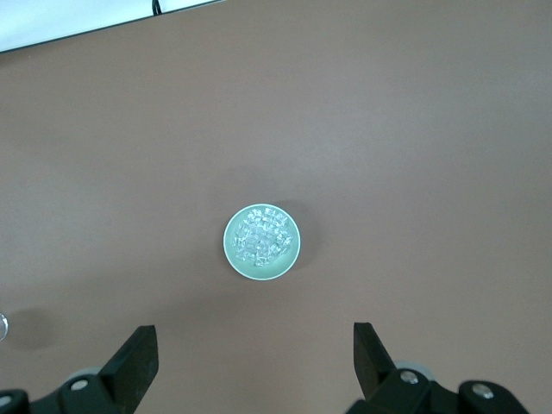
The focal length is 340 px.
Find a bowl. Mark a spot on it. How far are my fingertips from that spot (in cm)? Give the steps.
Where the fingertips would meet: at (255, 329), depth ~ 16.4 cm
Bowl: at (233, 251), depth ~ 60.3 cm
Ahead = object depth - fingertip depth = 60.3 - 16.4 = 43.9 cm
Right of the fingertips ~ -7.0 cm
Down from the fingertips ~ 1.8 cm
Distance = sqrt(ahead**2 + right**2 + down**2) = sqrt(43.9**2 + (-7.0)**2 + 1.8**2) = 44.5 cm
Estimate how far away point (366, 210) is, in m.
0.630
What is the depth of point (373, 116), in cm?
62.0
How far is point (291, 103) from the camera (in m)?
0.622
